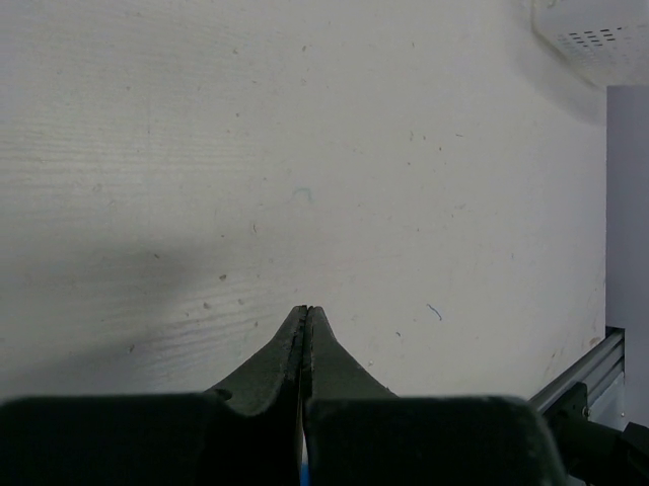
Q: At what distance from the camera does the point at (586,431) appear? No need to be exact.
A: 0.43 meters.
Q: Could you estimate how far the point at (537,181) is from the camera? No need to be exact.
A: 0.42 meters.
Q: i need the depth for the point at (378,109)
No need to be exact.
A: 0.26 meters.
Q: Which is at less depth: the point at (610,334) or the point at (188,302)?
A: The point at (188,302).
Q: distance from camera to the point at (412,257)? No need to be exact.
A: 0.29 meters.
Q: From the camera, how far is the point at (565,447)? No need to be exact.
A: 0.43 meters.
Q: How much distance lies between the point at (412,257) and the point at (188,302), point to point? No need to be exact.
A: 0.16 meters.
